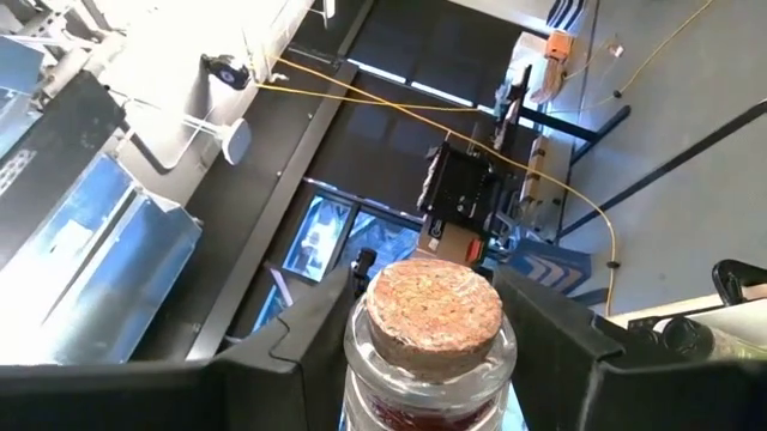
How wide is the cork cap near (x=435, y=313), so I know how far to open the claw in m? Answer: 0.031 metres
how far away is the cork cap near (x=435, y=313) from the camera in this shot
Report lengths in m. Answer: 0.090 metres
